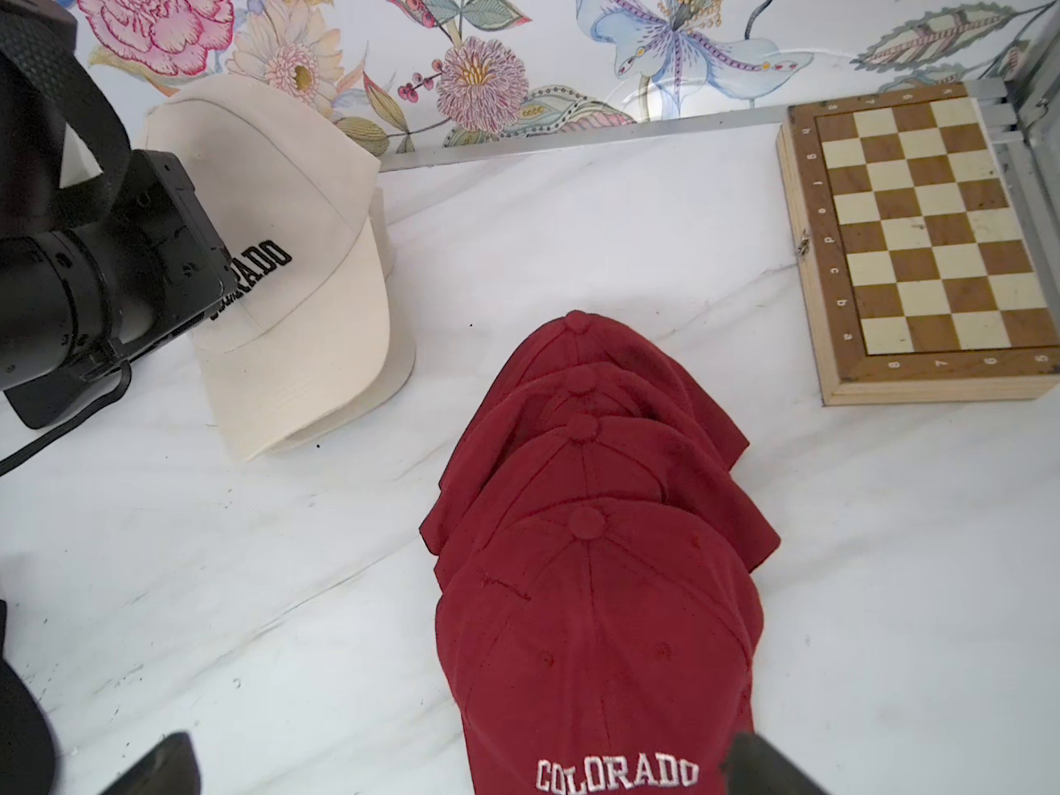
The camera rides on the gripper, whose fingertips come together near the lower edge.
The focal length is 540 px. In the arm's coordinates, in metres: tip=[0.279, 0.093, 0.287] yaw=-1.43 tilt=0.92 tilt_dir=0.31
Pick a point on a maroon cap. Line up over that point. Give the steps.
Maroon cap: pixel (597, 456)
Going straight down, the gripper lands at: (546, 744)
Gap right in the image ≈ 0.037 m
Gap up in the image ≈ 0.121 m
Image right, in the arm's axes = (cos(yaw), sin(yaw)) = (cos(-1.43), sin(-1.43)) = (0.140, -0.990)
Image up, in the arm's axes = (-sin(yaw), cos(yaw)) = (0.990, 0.140)
Move = gap right × image right + gap up × image up = 0.037 × (0.140, -0.990) + 0.121 × (0.990, 0.140) = (0.125, -0.020) m
Goal = tip + move = (0.279, 0.093) + (0.125, -0.020) = (0.404, 0.073) m
Length of the move = √(0.125² + (-0.020)²) = 0.127 m
Lined up already (within 0.02 m)? 0.127 ≥ 0.02, so no
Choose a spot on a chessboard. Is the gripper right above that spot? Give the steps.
Chessboard: pixel (923, 295)
Going straight down, the gripper lands at: (546, 744)
Gap right in the image ≈ 0.262 m
Gap up in the image ≈ 0.250 m
Image right, in the arm's axes = (cos(yaw), sin(yaw)) = (cos(-1.43), sin(-1.43)) = (0.140, -0.990)
Image up, in the arm's axes = (-sin(yaw), cos(yaw)) = (0.990, 0.140)
Move = gap right × image right + gap up × image up = 0.262 × (0.140, -0.990) + 0.250 × (0.990, 0.140) = (0.284, -0.224) m
Goal = tip + move = (0.279, 0.093) + (0.284, -0.224) = (0.563, -0.131) m
Length of the move = √(0.284² + (-0.224)²) = 0.362 m
Lined up (within 0.02 m)? 0.362 ≥ 0.02, so no
